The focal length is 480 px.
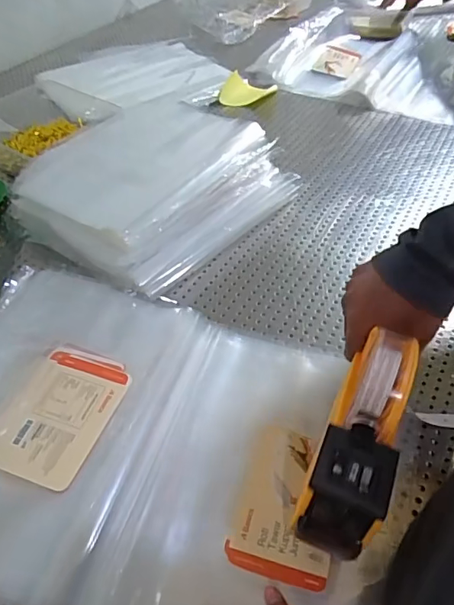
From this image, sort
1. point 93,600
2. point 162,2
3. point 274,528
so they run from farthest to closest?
point 162,2
point 274,528
point 93,600

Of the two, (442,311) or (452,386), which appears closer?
(442,311)

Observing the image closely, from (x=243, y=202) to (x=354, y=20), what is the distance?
82.1 centimetres

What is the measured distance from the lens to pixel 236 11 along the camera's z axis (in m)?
1.193

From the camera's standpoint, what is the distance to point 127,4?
1182 millimetres

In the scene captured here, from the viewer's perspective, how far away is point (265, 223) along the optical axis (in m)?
0.699

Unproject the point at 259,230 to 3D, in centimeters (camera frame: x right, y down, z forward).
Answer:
(4.6, -10.4, 68.9)

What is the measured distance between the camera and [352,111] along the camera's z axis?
969 millimetres

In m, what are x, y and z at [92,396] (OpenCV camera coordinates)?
(-0.136, 0.095, 0.491)

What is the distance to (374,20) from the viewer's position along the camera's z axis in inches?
48.63

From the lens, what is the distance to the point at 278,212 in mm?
714

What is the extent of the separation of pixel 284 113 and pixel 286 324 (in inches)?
21.16

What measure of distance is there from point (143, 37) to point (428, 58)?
694 millimetres

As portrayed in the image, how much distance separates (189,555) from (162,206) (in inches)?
14.98

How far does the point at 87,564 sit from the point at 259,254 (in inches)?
16.31

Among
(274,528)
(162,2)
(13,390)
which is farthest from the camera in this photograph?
(162,2)

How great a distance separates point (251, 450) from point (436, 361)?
0.794ft

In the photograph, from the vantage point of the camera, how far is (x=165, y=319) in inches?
22.21

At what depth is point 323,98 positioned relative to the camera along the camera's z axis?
39.46 inches

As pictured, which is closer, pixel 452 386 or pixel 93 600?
pixel 93 600

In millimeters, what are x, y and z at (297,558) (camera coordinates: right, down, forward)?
(60, 216, 409)

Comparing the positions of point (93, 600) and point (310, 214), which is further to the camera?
point (310, 214)

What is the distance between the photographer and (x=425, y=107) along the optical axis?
969mm
